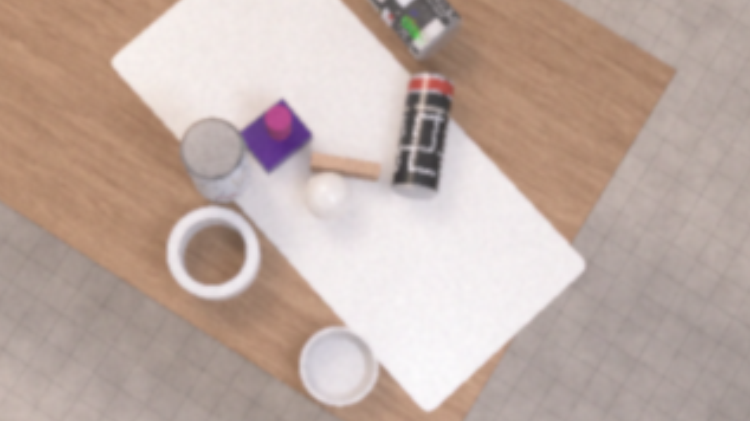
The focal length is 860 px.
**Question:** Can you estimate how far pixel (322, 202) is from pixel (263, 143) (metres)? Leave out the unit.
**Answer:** 0.101

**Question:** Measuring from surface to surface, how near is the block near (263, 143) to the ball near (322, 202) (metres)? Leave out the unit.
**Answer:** 0.039

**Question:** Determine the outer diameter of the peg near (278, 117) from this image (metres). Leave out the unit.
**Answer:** 0.028

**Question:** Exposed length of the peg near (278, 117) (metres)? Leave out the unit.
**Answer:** 0.042

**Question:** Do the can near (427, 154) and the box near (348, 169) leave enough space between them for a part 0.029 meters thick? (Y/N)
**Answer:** N.

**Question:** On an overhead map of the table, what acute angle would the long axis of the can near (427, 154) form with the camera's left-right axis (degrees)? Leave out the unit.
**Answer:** 81

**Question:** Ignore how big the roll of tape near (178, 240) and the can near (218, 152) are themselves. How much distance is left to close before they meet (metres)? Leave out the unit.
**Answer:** 0.014

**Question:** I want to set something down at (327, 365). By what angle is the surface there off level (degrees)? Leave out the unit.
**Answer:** 0

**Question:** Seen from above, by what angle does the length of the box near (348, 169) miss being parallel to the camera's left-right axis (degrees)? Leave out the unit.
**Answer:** 9

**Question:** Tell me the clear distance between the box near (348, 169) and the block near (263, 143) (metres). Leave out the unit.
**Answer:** 0.016

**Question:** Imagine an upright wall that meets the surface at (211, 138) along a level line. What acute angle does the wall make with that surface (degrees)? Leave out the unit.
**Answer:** 90

